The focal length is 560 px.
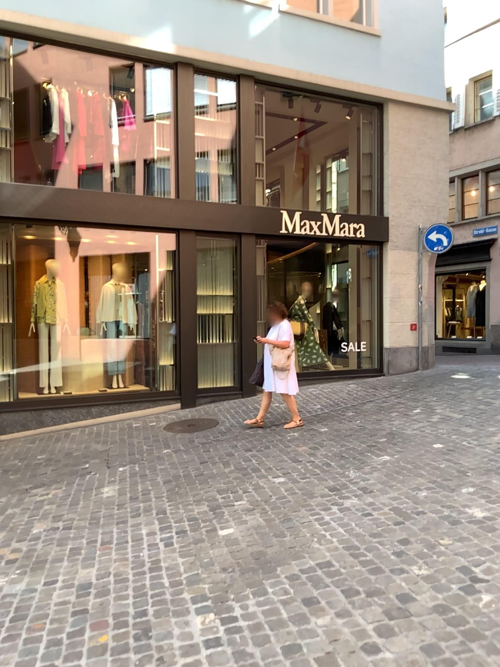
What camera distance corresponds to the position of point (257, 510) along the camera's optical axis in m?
4.03

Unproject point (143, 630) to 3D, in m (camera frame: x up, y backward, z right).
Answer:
(-1.39, -2.58, -0.50)

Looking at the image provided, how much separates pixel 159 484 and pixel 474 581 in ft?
9.69

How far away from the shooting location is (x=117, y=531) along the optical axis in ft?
12.8

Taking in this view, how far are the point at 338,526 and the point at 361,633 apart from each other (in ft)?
3.87

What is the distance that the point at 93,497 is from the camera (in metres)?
4.73

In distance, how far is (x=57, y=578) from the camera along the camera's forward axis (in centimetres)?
324

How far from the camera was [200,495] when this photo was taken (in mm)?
4547

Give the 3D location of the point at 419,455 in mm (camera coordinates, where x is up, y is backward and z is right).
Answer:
(-1097, -4898, 1485)

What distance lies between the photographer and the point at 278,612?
8.59 feet

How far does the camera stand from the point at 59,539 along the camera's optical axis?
3857mm

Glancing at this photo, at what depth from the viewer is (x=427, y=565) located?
2.91 meters

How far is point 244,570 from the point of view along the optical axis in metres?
3.10

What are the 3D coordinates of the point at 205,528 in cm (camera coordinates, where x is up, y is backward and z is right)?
(-135, -380, -31)
